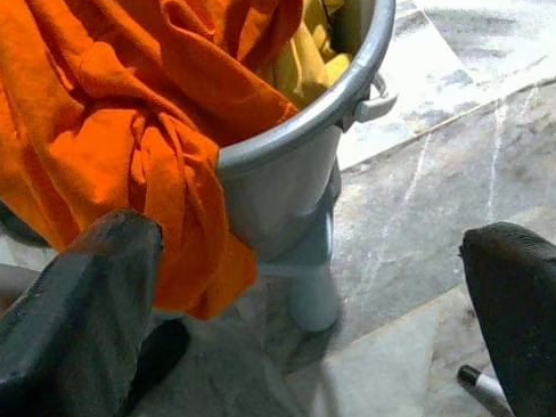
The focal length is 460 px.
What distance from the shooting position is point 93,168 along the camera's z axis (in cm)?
26.1

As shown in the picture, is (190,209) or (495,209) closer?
(190,209)

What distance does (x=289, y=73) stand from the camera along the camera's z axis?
1.156 ft

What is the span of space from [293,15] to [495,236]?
279mm

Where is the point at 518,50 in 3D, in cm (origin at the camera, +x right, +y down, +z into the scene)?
(50.7, -33.1, 96.9)

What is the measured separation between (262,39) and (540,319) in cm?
29.7

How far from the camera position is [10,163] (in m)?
0.270

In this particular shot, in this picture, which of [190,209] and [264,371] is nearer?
[190,209]

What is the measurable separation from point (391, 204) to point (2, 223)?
0.775 metres

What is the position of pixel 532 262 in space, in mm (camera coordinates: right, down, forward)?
(41, 9, 74)

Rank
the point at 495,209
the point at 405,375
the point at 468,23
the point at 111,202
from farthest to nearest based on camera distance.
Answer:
the point at 468,23
the point at 495,209
the point at 405,375
the point at 111,202

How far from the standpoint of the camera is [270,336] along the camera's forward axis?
2.555 ft

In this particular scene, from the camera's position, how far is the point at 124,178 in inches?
10.26

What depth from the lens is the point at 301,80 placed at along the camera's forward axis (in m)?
0.353

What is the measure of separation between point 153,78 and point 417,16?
906 millimetres

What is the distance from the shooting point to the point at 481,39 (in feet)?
3.244

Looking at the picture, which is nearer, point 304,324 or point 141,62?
point 141,62

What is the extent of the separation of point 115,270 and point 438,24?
1.092 m

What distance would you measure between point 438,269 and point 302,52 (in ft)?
1.849

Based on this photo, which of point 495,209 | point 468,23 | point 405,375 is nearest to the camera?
point 405,375

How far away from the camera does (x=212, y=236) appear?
0.293 meters

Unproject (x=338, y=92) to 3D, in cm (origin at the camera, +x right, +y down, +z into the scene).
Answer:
(4.0, -7.5, 30.3)

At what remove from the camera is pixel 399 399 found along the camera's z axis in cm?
72.5
